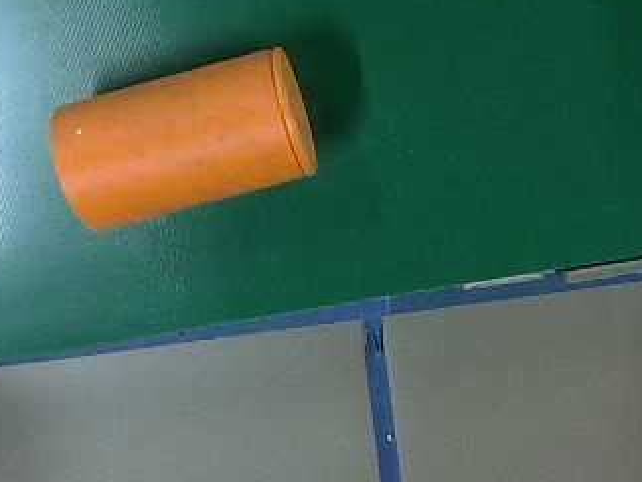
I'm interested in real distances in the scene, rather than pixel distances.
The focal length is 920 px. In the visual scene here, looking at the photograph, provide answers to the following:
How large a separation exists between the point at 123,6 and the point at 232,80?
0.174 ft

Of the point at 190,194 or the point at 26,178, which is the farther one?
the point at 26,178

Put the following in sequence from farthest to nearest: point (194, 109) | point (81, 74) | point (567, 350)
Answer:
point (567, 350), point (81, 74), point (194, 109)

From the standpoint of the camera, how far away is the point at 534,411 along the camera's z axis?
44.7 centimetres

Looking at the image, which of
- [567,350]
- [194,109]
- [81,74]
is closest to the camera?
[194,109]

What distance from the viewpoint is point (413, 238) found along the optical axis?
0.350 m

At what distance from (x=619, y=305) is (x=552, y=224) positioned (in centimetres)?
10.7

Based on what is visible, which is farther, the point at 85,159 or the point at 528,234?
the point at 528,234

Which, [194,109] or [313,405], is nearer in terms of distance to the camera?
[194,109]

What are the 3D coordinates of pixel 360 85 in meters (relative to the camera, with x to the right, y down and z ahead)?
(0.014, -0.057, 0.336)

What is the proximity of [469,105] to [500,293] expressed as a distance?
124 millimetres

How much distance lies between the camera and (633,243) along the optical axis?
0.346 metres

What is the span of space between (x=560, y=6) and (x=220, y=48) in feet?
0.408

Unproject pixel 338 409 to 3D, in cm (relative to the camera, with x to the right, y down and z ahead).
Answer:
(0.9, 8.1, 45.0)

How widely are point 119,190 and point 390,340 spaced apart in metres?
0.169

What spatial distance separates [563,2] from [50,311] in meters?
0.225

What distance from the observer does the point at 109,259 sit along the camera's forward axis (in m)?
0.358

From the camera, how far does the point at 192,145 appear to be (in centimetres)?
31.2

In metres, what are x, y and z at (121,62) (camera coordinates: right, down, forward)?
(-0.072, -0.065, 0.339)

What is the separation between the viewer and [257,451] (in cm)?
45.7

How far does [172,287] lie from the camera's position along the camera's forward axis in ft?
1.180

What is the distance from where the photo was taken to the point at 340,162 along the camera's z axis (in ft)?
1.129

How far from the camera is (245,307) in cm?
36.0
